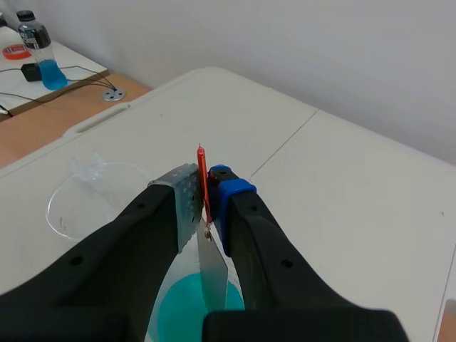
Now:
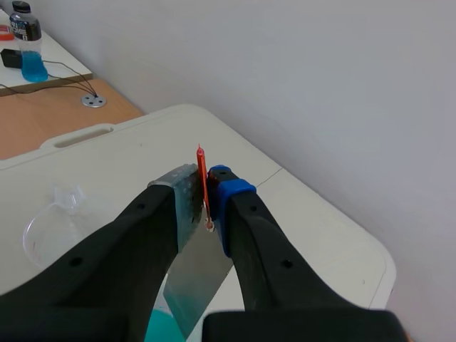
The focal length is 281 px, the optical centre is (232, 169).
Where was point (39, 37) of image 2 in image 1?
[49, 42]
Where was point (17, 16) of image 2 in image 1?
[24, 26]
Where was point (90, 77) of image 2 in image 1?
[106, 73]
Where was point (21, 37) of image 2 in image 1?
[32, 46]
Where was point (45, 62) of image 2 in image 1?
[62, 68]
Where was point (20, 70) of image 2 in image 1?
[41, 82]
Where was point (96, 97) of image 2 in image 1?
[115, 90]
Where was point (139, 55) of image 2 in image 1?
[145, 35]
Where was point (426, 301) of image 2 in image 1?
out of view
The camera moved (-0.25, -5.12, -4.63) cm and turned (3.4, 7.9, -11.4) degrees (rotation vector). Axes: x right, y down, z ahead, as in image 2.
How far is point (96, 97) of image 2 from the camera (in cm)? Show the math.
Same point in image 1: (115, 90)
Lens distortion: small
Without the rotation = (115, 90) rotated by (-3.4, -7.9, 11.4) degrees = (87, 77)
Disparity in y = 77 - 97 = -20 px
Pixels from centre = 77 - 169 = -92 px
Depth = (focal length * move down - pixels from centre * move ahead) / disparity = (281 * (-5.12) - (-92) * (-4.63)) / (-20) = (-1438.72 - 425.96) / (-20) = -1864.68 / (-20) = 93.2 cm
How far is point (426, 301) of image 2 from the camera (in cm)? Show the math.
Same point in image 1: out of view, so can't triangulate
Depth by eye: about 59.9 cm
